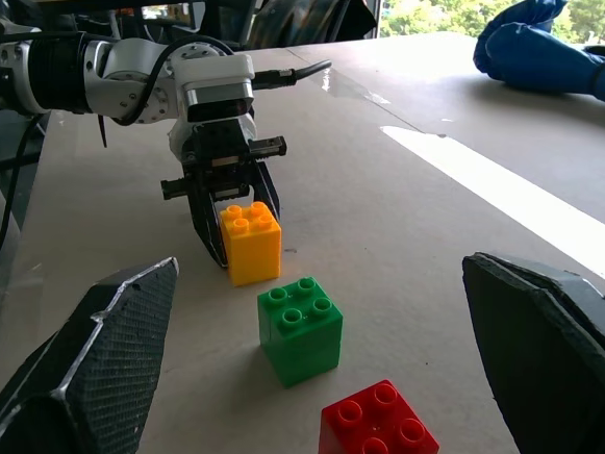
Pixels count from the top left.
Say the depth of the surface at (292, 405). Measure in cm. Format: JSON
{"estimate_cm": 19.4}
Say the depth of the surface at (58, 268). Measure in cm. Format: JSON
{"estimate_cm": 26.6}
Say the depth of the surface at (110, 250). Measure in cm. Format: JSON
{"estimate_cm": 28.2}
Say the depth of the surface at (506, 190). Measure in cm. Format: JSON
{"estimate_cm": 35.3}
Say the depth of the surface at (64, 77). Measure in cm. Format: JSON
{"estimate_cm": 31.3}
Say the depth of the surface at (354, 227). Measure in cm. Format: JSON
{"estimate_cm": 30.8}
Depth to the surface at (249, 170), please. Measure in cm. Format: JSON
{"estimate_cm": 29.2}
